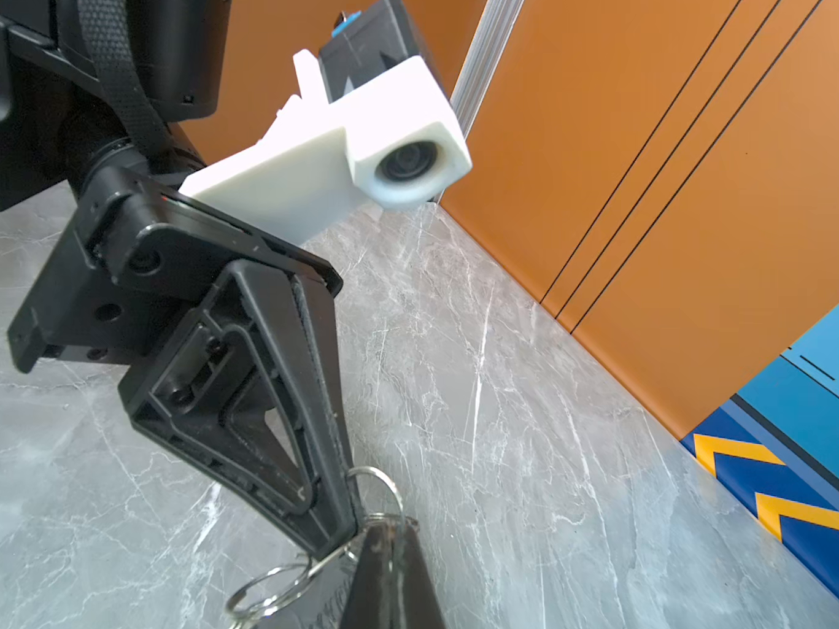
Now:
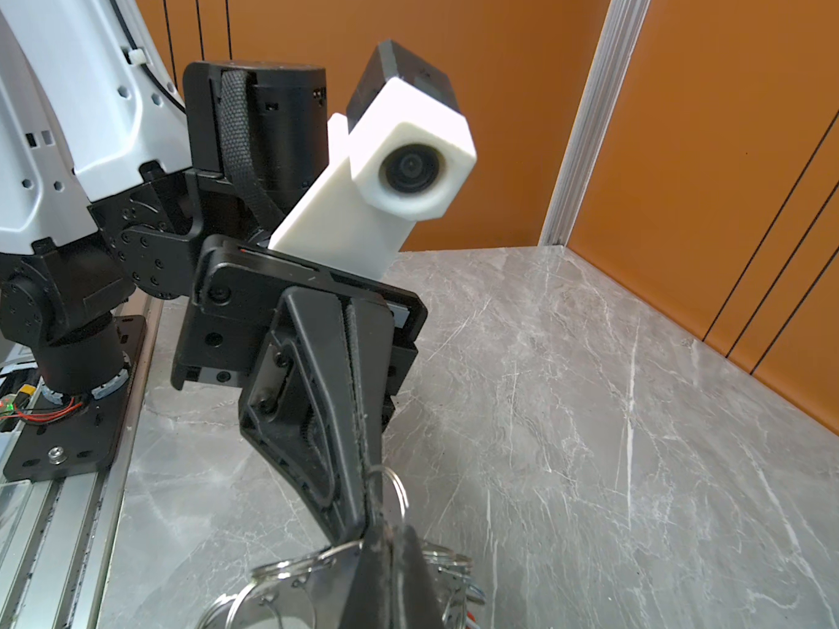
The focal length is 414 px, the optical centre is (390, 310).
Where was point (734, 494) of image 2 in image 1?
[550, 436]
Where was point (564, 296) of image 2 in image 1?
[433, 254]
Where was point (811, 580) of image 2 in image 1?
[593, 499]
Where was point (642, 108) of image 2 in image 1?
[518, 81]
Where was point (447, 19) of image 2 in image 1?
out of view
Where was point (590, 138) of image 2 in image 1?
[470, 101]
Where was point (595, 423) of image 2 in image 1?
[452, 378]
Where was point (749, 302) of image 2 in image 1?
[577, 274]
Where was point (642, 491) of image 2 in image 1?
[484, 439]
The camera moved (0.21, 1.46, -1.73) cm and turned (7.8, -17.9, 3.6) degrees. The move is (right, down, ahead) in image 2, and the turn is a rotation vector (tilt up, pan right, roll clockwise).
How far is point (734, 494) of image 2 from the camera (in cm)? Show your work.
In image 1: (550, 436)
Lens distortion: small, but non-square pixels can throw off triangulation
Estimated depth ≈ 37.6 cm
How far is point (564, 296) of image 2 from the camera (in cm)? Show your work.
In image 1: (433, 254)
Lens distortion: small
With the camera's turn undone = (433, 254) rotated by (-7.8, 17.9, -3.6) degrees = (570, 302)
Shift in x = 570 - 564 = 6 px, too small to triangulate
Estimated depth ≈ 65.4 cm
